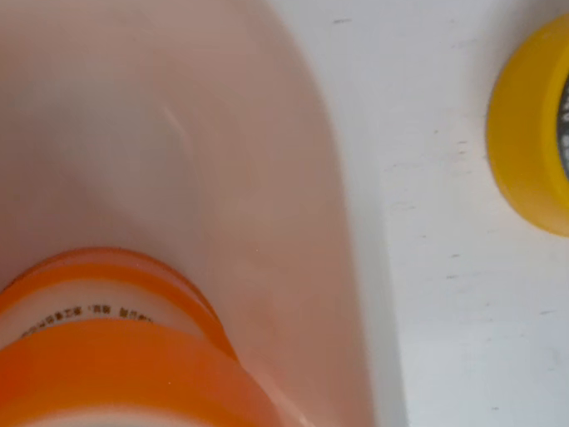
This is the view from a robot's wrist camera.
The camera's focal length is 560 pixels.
**how much farther is the spot at (553, 271) compared to the spot at (31, 126)
Roughly is fine. Answer in a sentence.**
It's 5 cm deeper.

**From where this photo was taken, how far away is the spot at (63, 114)? Roughly is fine. Tell me briefly.**
Depth: 13 cm.

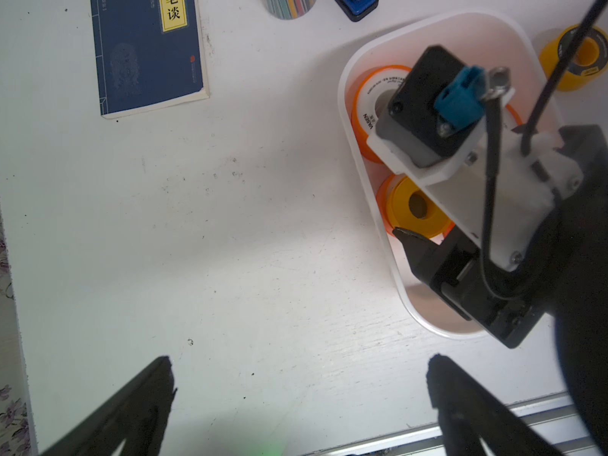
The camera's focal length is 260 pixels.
**how much farther is the spot at (350, 131) compared to the spot at (463, 206)
Roughly is fine. Answer in a sentence.**
It's 11 cm deeper.

**From where this photo was taken, how far away is the spot at (512, 373)? Roughly is fine. Tell me briefly.**
Depth: 25 cm.

